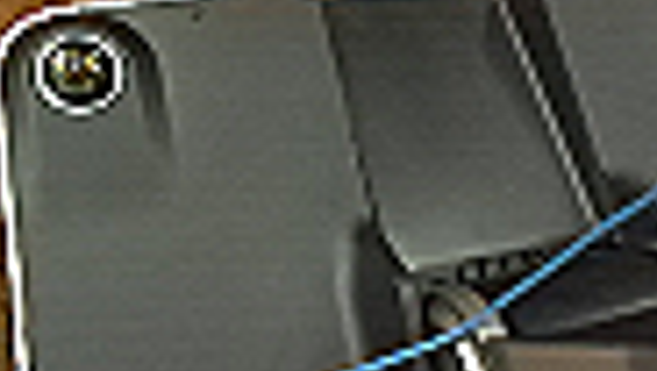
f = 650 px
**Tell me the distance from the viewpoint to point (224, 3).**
Around 0.465 meters.

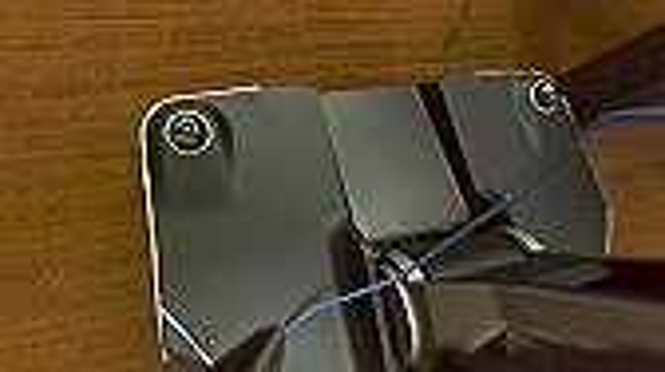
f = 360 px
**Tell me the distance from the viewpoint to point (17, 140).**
Around 0.555 meters.

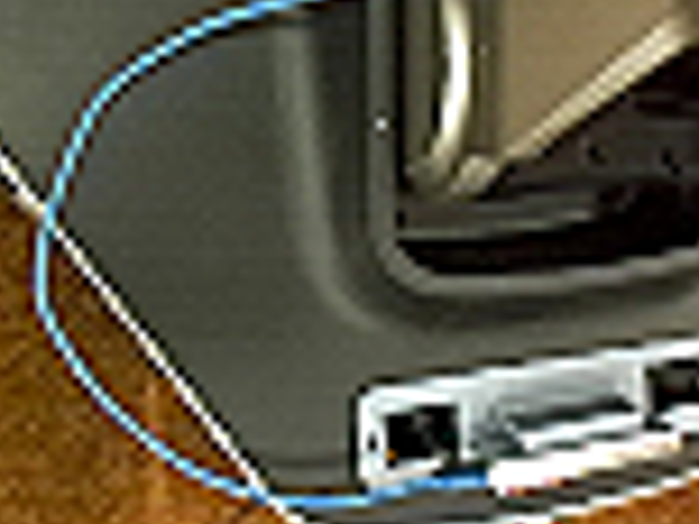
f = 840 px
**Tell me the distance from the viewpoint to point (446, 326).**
Around 0.434 meters.

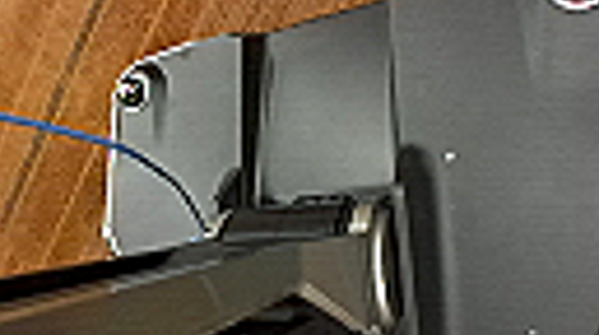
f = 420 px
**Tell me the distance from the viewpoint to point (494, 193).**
Around 0.371 meters.

